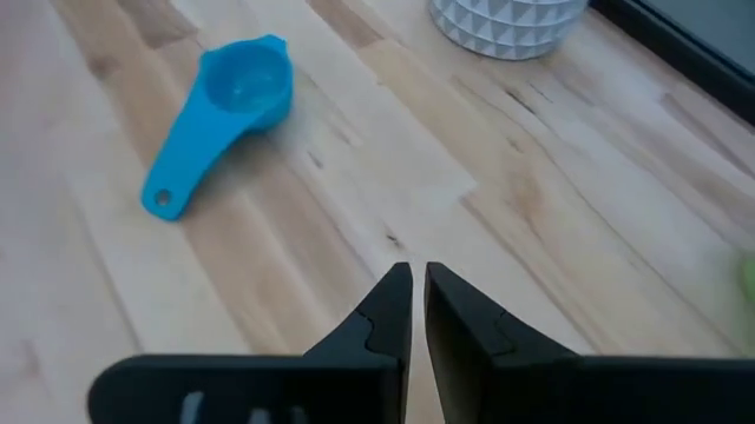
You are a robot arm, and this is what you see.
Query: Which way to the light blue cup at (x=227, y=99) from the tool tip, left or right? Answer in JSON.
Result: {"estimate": "left"}
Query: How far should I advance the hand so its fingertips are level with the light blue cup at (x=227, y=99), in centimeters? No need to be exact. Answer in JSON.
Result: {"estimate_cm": 17}
